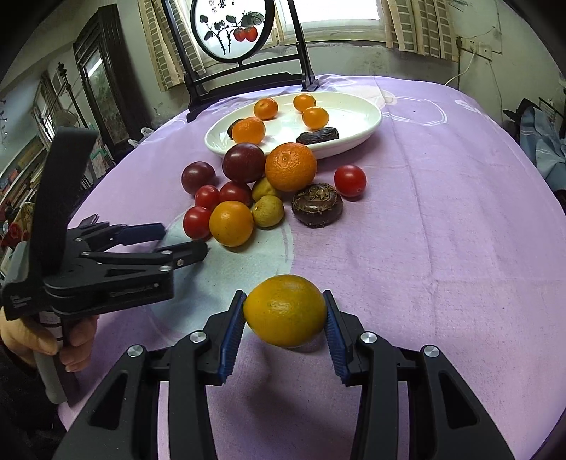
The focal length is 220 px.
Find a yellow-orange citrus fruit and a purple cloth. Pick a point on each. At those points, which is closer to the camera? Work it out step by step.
Yellow-orange citrus fruit: at (284, 311), depth ≈ 9.0 cm
Purple cloth: at (442, 212), depth ≈ 15.4 cm
Compare the depths: 9.0 < 15.4
Closer to the camera: yellow-orange citrus fruit
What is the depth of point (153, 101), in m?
1.171
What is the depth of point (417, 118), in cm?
26.2
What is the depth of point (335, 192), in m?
0.170
